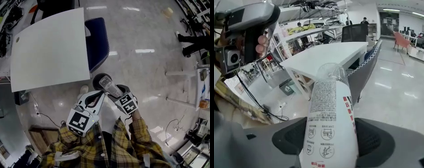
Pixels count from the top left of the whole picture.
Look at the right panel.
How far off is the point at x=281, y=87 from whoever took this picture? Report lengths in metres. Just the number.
1.40
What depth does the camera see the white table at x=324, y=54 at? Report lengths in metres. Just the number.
0.48
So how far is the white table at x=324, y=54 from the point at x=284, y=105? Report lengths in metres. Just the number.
1.32
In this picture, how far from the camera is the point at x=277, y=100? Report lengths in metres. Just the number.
1.57
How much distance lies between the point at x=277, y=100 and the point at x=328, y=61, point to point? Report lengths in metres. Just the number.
1.70
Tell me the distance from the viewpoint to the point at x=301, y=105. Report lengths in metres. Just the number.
1.20
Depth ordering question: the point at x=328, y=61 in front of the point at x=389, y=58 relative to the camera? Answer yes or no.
Yes
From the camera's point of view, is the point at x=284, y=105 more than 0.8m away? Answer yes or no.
Yes
